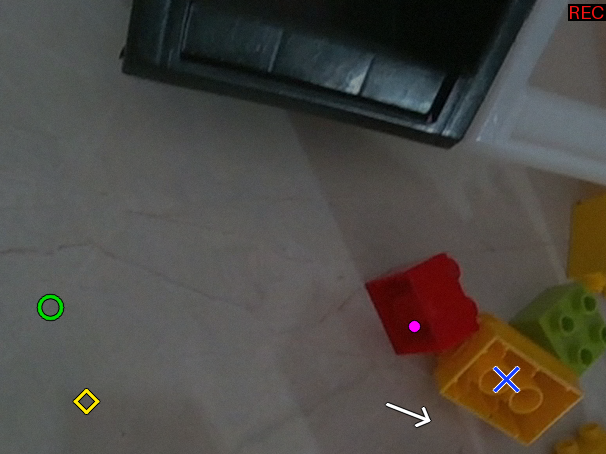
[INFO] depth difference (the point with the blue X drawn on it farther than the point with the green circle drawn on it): 31 mm.
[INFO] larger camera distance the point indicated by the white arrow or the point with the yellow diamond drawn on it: The point indicated by the white arrow.
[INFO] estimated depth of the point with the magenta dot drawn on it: 224 mm.
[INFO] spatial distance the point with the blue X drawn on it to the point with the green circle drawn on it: 163 mm.
